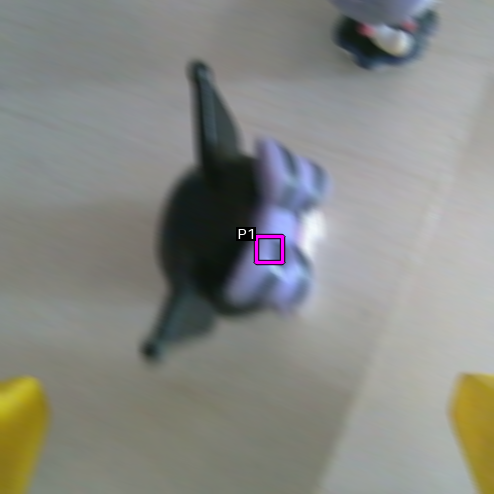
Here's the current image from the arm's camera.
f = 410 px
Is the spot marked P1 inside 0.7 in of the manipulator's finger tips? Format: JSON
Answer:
{"value": false}
